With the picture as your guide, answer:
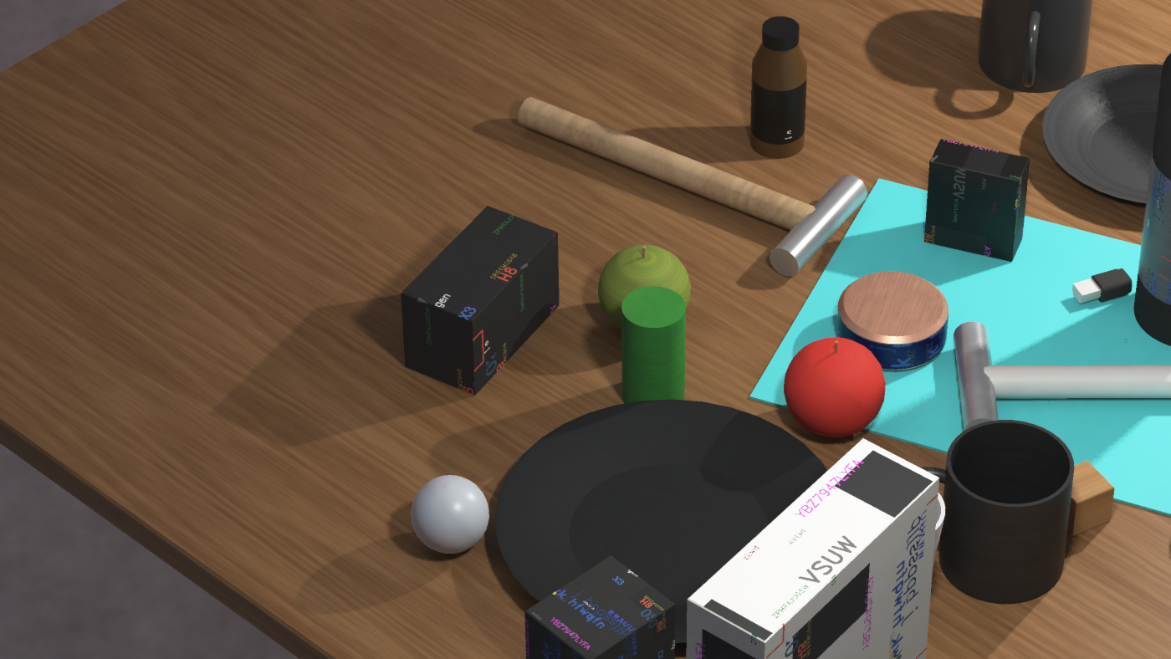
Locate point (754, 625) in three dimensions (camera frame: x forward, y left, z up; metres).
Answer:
(2.164, -0.102, -0.179)

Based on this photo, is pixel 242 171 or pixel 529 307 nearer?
pixel 529 307

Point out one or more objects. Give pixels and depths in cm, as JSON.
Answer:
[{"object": "mug", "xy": [1005, 511], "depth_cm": 249.8}, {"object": "ball", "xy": [450, 514], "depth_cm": 256.4}]

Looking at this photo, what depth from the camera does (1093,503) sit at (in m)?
2.597

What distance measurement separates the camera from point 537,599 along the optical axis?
2538 mm

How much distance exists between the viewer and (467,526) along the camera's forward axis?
2.568m

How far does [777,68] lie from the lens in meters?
2.890

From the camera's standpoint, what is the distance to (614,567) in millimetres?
2411

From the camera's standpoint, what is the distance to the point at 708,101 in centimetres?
300.6

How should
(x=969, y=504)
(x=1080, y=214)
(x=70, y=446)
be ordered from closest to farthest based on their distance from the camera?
1. (x=969, y=504)
2. (x=70, y=446)
3. (x=1080, y=214)

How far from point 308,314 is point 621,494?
323 millimetres

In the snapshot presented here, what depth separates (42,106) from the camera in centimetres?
301.0

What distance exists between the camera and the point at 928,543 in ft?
7.515

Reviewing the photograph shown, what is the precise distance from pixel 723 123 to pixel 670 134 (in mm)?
46

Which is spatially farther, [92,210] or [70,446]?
[92,210]

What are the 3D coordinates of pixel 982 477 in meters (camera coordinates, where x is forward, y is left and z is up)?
(2.592, -0.288, -0.107)

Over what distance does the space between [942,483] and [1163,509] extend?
0.535 feet

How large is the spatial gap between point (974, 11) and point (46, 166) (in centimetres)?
80.7
